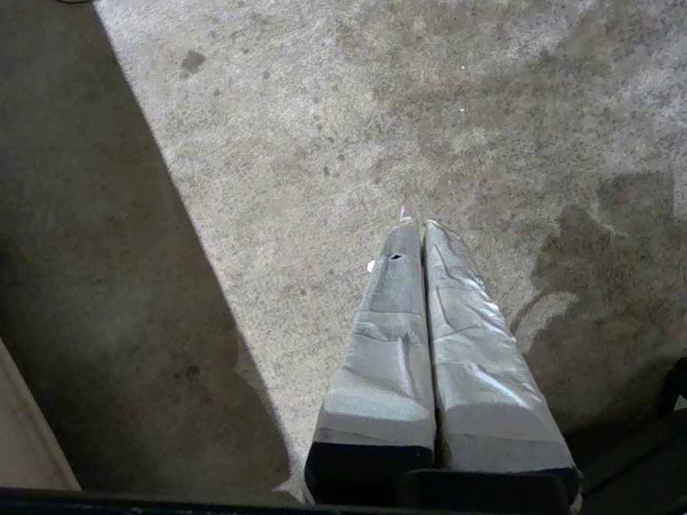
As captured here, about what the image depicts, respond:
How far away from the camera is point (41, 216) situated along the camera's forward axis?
544mm

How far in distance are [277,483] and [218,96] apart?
434mm

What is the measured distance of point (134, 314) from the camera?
21.78 inches

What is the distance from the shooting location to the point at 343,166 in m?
0.506

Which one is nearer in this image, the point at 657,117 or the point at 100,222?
the point at 657,117

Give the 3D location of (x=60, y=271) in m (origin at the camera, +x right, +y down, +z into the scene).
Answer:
(-0.307, 0.015, 0.552)

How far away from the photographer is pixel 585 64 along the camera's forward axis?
18.36 inches

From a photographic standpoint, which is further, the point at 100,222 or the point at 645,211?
the point at 100,222

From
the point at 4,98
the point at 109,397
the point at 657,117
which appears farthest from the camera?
the point at 109,397

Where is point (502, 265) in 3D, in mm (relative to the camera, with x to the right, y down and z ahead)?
(167, 9, 507)

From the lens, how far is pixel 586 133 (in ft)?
1.564

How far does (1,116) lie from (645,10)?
651 mm

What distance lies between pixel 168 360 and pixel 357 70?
371 mm

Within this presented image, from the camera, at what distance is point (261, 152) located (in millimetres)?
511

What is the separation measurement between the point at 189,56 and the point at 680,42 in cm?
47.9

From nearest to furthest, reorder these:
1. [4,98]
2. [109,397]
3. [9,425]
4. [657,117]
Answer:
[9,425]
[657,117]
[4,98]
[109,397]

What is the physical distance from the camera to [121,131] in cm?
52.1

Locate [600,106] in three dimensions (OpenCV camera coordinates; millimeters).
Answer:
(253, -149, 472)

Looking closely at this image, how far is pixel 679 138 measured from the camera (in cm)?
46.9

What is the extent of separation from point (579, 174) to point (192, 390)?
0.476 m

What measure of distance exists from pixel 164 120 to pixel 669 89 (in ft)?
1.652

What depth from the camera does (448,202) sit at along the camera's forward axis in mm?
502
